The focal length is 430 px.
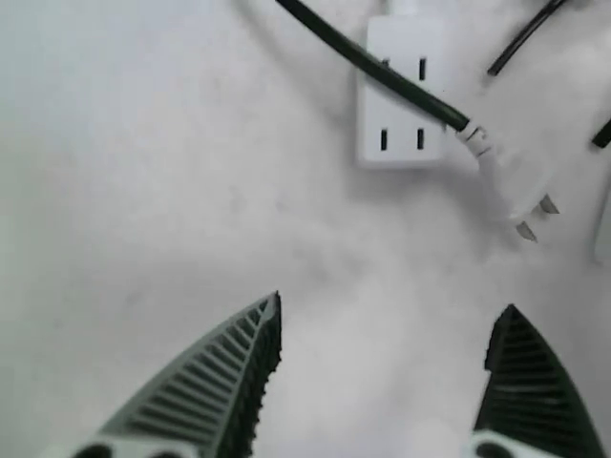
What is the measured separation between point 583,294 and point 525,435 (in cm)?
10.0

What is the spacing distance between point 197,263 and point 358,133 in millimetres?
78

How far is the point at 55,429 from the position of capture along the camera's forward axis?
195 millimetres

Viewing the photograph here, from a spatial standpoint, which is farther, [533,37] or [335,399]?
[335,399]

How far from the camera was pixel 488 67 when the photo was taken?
139 mm

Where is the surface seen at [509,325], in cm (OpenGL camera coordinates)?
(5.2, -2.5, -10.5)

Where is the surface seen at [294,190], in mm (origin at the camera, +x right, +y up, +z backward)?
(0, 12, -155)

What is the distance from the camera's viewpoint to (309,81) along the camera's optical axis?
14.5 centimetres

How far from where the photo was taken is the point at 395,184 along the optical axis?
0.15 metres

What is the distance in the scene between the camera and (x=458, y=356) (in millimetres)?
166

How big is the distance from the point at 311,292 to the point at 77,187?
96 millimetres

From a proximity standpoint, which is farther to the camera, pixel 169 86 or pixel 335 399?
pixel 335 399

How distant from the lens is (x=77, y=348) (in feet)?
0.60

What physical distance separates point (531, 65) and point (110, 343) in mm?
186

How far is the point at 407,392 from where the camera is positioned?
171 millimetres

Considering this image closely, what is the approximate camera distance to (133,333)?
0.18 metres

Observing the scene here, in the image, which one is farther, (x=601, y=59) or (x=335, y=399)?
(x=335, y=399)
